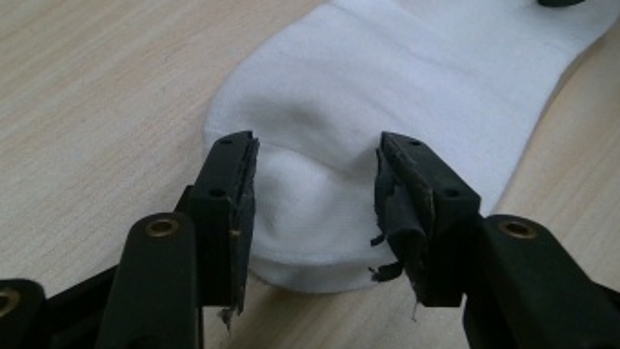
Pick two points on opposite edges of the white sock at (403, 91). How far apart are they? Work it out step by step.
Actual size ≈ 8.2 cm
Opposite edges: (325, 4), (498, 196)
Size in pixels = √((498 − 325)² + (196 − 4)²) = 258 px
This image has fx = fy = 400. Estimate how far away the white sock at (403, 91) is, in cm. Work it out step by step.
Distance = focal length × actual size ÷ size in pixels = 400 × 8.2 ÷ 258 = 12.7 cm
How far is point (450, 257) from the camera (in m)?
0.071
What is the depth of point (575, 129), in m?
0.139
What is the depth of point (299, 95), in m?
0.104
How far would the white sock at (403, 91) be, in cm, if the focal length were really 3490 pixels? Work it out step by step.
Distance = focal length × actual size ÷ size in pixels = 3490 × 8.2 ÷ 258 = 110.9 cm
